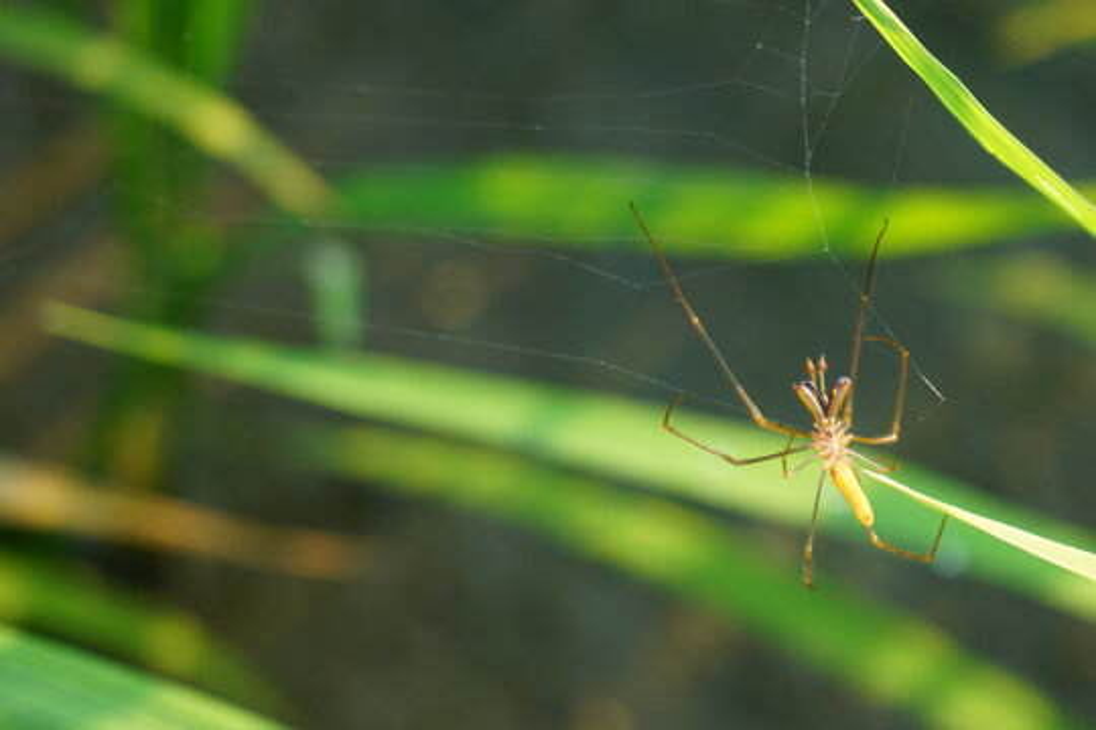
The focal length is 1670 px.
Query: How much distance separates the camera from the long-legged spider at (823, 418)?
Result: 16.8 cm
